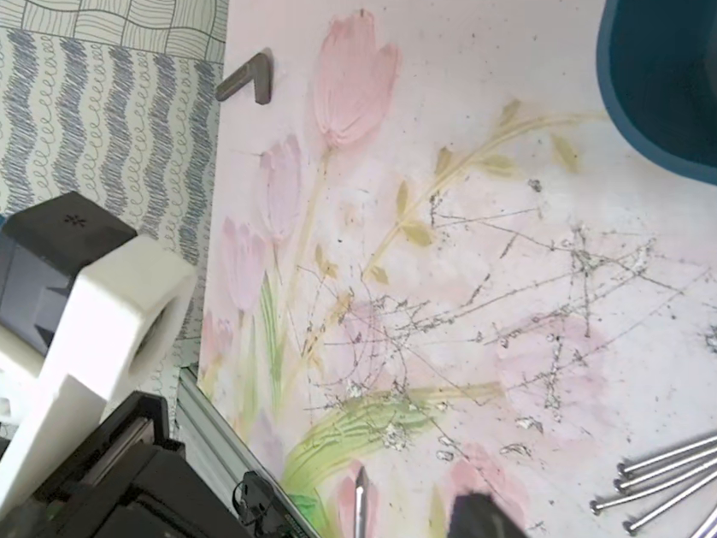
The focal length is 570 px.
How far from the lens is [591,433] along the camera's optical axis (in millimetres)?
345

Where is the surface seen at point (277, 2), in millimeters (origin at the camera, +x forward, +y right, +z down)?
(564, -84, -256)

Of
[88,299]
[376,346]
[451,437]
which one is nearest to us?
[88,299]

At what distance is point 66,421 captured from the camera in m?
0.149

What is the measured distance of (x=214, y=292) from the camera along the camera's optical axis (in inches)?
27.50

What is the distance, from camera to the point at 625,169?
0.321 meters

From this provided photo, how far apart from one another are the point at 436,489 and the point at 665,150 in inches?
10.74

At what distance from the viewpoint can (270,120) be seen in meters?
0.580

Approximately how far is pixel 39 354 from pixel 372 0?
399 mm

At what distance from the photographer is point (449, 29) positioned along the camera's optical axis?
1.306ft

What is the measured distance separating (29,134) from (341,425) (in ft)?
1.458

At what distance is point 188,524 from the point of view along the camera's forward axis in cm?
17.1

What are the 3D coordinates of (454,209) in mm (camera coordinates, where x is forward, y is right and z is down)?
(405, 60, -40)

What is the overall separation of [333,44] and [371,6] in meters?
0.054

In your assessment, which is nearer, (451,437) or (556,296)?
(556,296)

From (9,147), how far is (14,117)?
3.2 centimetres

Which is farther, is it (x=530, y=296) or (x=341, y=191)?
(x=341, y=191)

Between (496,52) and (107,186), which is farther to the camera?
(107,186)

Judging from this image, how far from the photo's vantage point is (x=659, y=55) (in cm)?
26.6

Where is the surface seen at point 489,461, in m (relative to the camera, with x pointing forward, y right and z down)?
(0.397, 0.076, 0.109)

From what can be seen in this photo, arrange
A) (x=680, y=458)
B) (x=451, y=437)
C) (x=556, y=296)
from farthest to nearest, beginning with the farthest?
(x=451, y=437), (x=556, y=296), (x=680, y=458)

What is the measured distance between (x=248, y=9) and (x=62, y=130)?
0.824 feet

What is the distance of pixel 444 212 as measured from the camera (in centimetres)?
41.1
